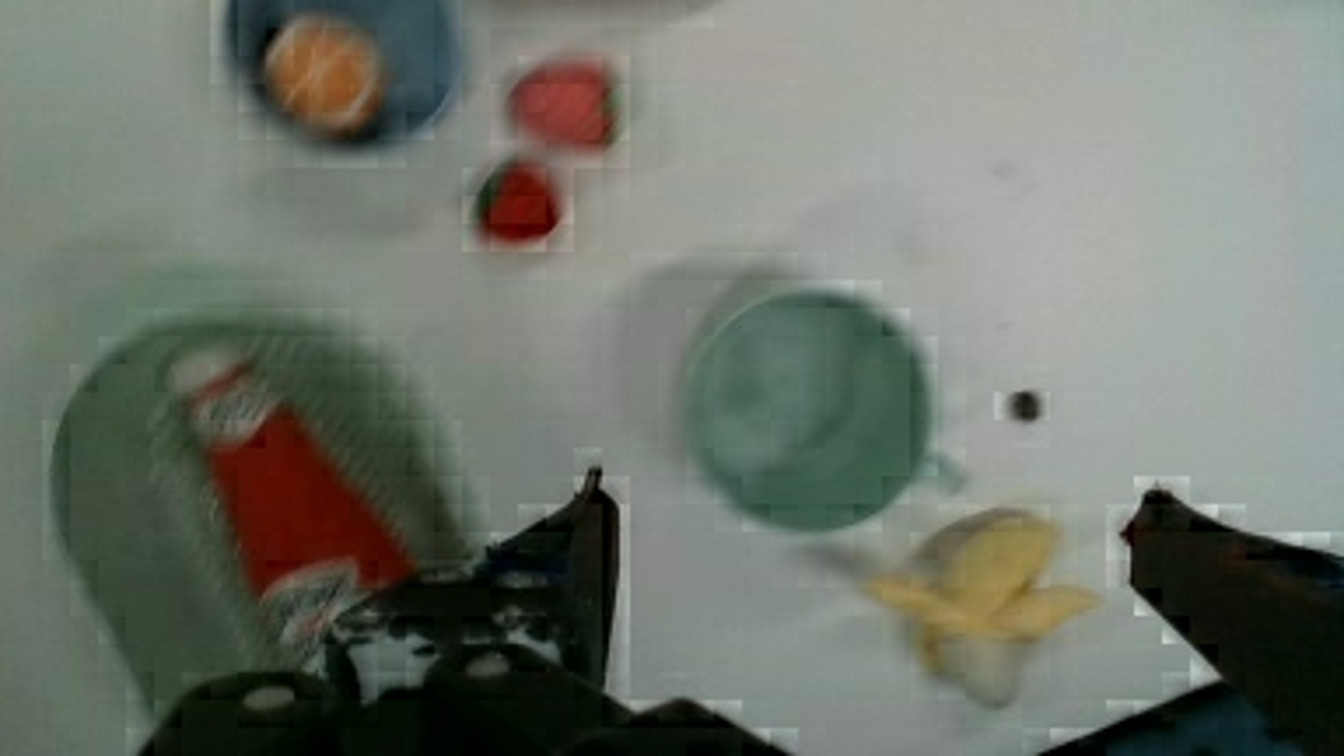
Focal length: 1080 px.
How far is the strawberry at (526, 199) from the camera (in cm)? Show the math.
Real span ≈ 3.9 cm
Edges: (481, 199), (558, 199)
Apparent span = 558 - 481 = 77 px
Depth = focal length · real span / apparent span = 1080 · 3.9 / 77 = 54.7 cm
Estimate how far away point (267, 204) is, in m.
0.541
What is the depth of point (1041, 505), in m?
0.548
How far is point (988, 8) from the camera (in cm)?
56.0
